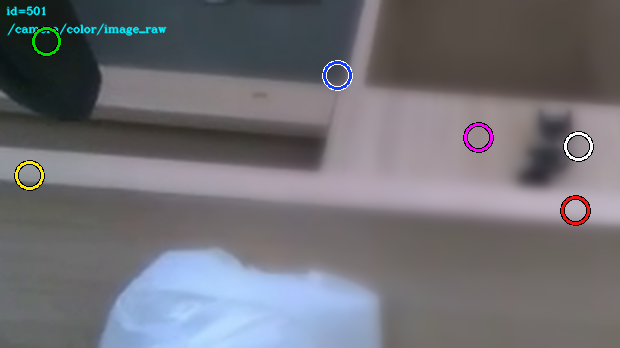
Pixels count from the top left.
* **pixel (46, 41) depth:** 4.9 in
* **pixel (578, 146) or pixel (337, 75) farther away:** Pixel (337, 75)
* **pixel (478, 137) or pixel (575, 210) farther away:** Pixel (478, 137)
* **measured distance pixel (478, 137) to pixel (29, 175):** 10.9 in
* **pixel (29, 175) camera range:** 20.3 in
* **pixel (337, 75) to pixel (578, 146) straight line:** 30.4 in
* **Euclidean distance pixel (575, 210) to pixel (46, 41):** 15.6 in
